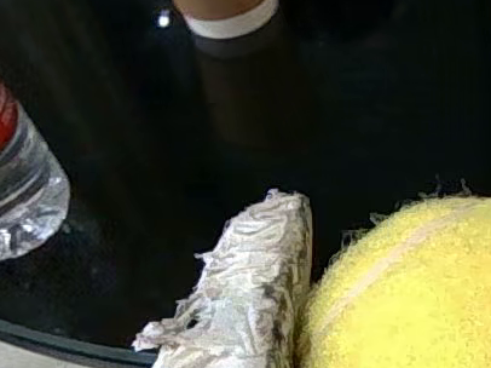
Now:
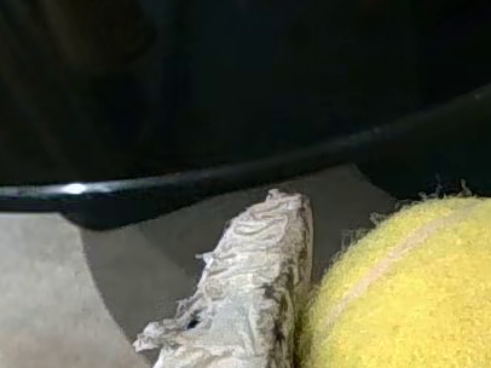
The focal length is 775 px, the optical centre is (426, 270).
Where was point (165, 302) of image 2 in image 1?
out of view
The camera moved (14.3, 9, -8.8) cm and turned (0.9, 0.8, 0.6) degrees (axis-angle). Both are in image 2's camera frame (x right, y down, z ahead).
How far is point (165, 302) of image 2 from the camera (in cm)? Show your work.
In image 1: out of view, so can't triangulate
Depth ≈ 90.2 cm
